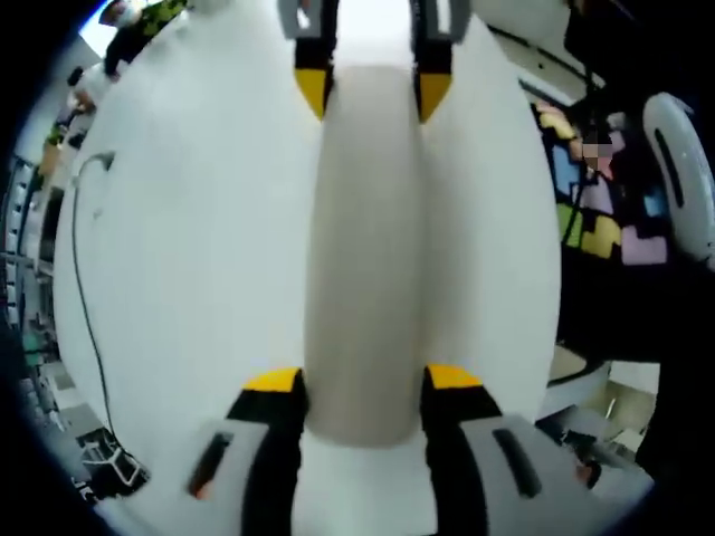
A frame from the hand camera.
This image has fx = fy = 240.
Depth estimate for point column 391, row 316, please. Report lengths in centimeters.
Approx. 9.3 cm.

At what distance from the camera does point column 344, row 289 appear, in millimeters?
Approx. 94 mm.

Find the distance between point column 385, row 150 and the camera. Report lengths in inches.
Approx. 4.1 in.

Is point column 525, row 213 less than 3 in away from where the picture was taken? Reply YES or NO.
NO.

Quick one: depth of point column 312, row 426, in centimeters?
Approx. 8.9 cm.

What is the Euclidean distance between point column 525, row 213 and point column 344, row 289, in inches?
Approx. 5.9 in.

